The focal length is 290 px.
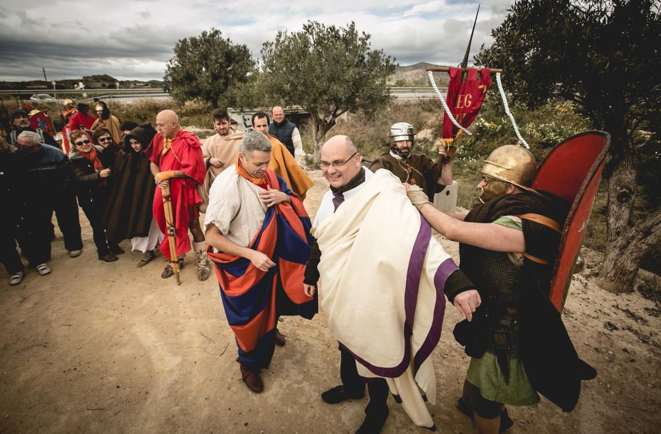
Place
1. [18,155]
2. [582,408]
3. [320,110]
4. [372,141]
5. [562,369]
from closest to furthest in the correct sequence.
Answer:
1. [562,369]
2. [582,408]
3. [18,155]
4. [320,110]
5. [372,141]

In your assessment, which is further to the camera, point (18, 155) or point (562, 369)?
point (18, 155)

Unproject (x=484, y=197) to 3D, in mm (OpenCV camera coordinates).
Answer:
(1037, -134, 1946)

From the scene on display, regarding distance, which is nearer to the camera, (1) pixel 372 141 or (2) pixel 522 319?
(2) pixel 522 319

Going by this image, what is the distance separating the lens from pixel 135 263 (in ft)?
16.6

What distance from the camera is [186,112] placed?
23.0 metres

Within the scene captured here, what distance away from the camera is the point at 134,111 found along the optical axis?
20.9 m

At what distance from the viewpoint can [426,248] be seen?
1.63 metres

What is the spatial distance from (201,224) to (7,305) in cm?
310

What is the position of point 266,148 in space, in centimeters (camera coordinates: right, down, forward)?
(-52, -56, 234)

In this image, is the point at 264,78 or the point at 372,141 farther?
the point at 372,141

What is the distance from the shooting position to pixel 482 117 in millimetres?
12516

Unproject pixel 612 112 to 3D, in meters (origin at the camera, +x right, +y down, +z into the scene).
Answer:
(3.50, -1.30, 3.58)

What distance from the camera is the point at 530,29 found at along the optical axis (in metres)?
3.92

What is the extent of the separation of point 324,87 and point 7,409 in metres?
10.3

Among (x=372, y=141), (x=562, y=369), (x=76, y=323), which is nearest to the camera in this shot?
(x=562, y=369)

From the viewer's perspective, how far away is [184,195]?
4281 mm

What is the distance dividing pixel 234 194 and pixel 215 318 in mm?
2192

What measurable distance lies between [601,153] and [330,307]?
1688 mm

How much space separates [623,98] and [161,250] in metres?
6.44

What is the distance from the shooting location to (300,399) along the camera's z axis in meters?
2.68

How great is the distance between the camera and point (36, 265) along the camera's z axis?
189 inches

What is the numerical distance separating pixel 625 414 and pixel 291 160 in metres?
4.51
